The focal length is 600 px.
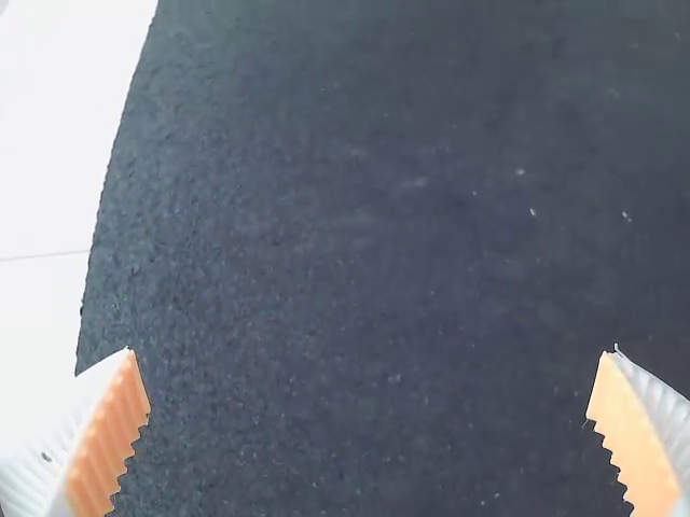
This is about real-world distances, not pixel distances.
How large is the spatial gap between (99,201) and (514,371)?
0.298 metres

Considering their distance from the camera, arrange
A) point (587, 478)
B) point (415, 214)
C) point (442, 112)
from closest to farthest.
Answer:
point (587, 478)
point (415, 214)
point (442, 112)

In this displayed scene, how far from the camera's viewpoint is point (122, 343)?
1.094 ft

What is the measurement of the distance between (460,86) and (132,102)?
0.832 ft

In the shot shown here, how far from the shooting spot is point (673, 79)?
410 millimetres

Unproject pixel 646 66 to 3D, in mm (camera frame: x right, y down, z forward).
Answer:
(227, -168, 416)

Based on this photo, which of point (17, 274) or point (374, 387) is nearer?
point (374, 387)

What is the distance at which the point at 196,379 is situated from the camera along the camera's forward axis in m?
0.323

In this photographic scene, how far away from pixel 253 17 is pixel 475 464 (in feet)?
1.262

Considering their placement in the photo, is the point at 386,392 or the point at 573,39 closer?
the point at 386,392

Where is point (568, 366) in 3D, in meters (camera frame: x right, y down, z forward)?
(0.111, 0.055, 0.318)

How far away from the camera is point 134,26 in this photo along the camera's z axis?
1.536 ft

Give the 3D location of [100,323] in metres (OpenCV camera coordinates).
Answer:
(-0.171, 0.034, 0.340)

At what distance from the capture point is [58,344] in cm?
34.4

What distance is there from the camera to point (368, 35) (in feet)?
1.424

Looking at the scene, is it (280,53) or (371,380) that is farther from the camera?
(280,53)

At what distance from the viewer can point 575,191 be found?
0.366m

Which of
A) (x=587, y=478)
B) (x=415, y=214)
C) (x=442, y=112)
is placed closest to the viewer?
(x=587, y=478)

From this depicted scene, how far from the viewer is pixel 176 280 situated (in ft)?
1.149

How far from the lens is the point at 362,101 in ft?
1.323

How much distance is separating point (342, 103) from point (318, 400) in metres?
0.206

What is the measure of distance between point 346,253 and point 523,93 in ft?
0.587

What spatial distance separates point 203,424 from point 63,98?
32.4 centimetres
